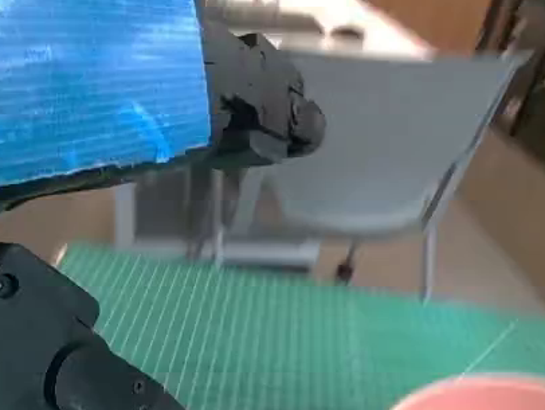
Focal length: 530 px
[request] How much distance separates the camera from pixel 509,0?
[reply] 263.9 centimeters from the camera.
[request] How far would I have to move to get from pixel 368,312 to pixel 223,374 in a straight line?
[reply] It's about 15.1 centimeters.
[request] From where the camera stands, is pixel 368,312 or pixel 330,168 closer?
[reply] Pixel 368,312 is in front.
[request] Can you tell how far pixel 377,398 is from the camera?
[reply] It's roughly 37.8 centimeters from the lens.
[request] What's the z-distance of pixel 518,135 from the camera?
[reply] 263.9 centimeters.
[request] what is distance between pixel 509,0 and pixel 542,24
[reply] roughly 21.7 centimeters
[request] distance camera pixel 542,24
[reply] That's 251.8 centimeters.
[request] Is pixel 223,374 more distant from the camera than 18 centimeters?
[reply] yes
